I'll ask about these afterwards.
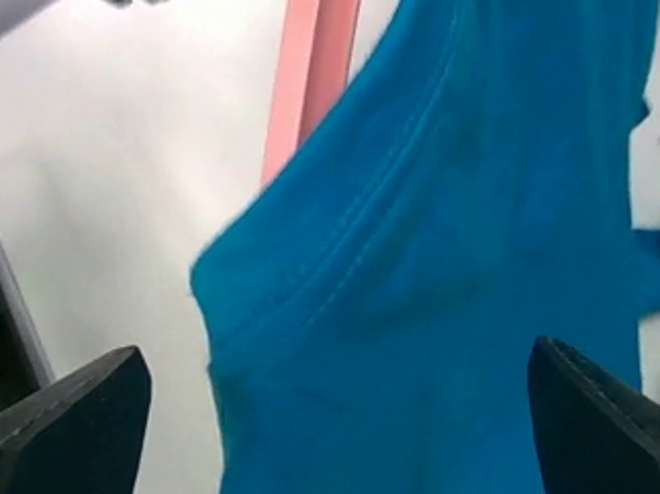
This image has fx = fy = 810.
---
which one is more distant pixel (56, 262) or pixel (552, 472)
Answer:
pixel (56, 262)
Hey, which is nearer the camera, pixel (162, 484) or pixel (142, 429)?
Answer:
pixel (142, 429)
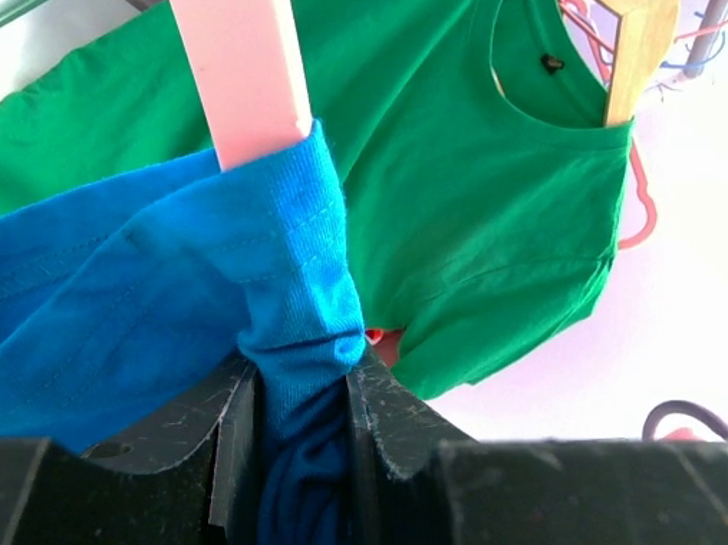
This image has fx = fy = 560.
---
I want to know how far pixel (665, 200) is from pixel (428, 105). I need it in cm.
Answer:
44.5 centimeters
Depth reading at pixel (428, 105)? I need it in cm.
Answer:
48.6 centimeters
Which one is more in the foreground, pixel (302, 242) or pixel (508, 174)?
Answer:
pixel (302, 242)
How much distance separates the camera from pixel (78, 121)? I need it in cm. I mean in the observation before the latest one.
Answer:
60.9 centimeters
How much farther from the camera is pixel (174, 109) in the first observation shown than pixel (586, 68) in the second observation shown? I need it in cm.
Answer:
10.3 centimeters
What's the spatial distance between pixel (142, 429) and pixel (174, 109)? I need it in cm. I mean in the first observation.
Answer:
46.1 centimeters
